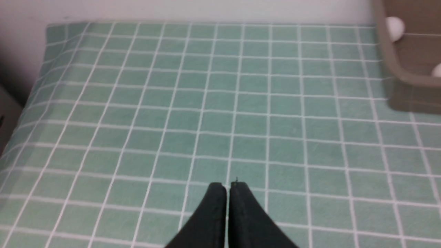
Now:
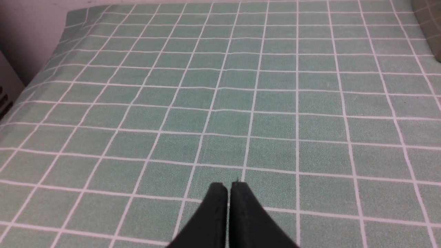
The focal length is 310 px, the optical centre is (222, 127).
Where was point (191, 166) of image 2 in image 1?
[177, 218]
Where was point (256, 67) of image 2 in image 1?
[232, 109]
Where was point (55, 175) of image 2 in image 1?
[63, 228]
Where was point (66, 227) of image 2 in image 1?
out of view
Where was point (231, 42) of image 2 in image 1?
[209, 77]
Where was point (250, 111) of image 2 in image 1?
[226, 160]
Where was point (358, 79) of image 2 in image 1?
[319, 125]
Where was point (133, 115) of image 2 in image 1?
[124, 163]
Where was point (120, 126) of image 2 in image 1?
[114, 176]
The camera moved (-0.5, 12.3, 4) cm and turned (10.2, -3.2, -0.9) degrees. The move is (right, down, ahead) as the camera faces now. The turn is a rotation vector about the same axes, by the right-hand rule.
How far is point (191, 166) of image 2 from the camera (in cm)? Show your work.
Match in image 1: (177, 218)
Lens distortion: small
Without the rotation = (177, 218) rotated by (-10.2, 3.2, 0.9) degrees = (190, 280)
Shift in y = 280 - 166 = 114 px
Pixels from centre = 280 - 127 = 153 px
Depth = (focal length * move down - pixels from centre * move ahead) / shift = (310 * 12.3 - 153 * 4) / 114 = (3813 - 612) / 114 = 3201 / 114 = 28.1 cm
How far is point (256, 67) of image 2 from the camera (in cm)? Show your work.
Match in image 1: (232, 109)
Lens distortion: small
Without the rotation = (232, 109) rotated by (-10.2, 3.2, 0.9) degrees = (249, 165)
Shift in y = 165 - 67 = 98 px
Pixels from centre = 165 - 127 = 38 px
Depth = (focal length * move down - pixels from centre * move ahead) / shift = (310 * 12.3 - 38 * 4) / 98 = (3813 - 152) / 98 = 3661 / 98 = 37.4 cm
